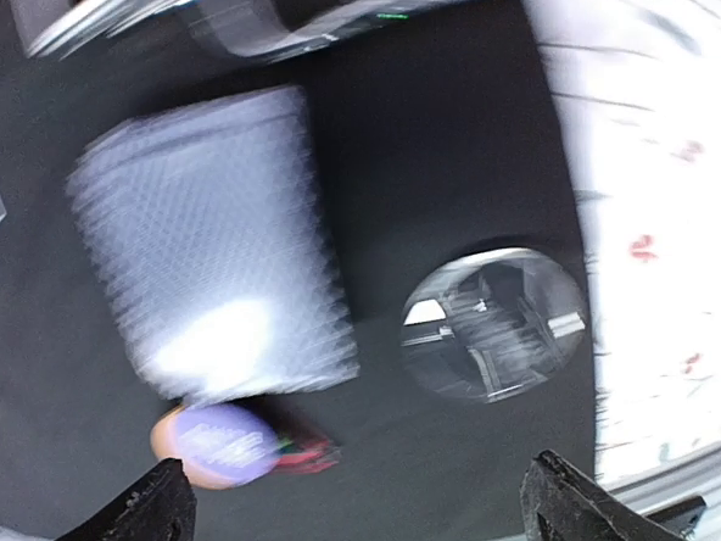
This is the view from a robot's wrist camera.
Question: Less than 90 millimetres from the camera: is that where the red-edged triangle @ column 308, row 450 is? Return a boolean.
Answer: false

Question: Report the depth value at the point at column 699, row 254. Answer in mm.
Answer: 137 millimetres

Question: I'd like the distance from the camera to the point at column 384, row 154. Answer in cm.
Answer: 13.1 centimetres

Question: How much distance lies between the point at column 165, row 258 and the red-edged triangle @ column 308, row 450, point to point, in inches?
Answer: 4.3 inches

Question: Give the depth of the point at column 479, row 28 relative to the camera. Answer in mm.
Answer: 115 millimetres

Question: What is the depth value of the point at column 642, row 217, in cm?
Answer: 13.4 centimetres

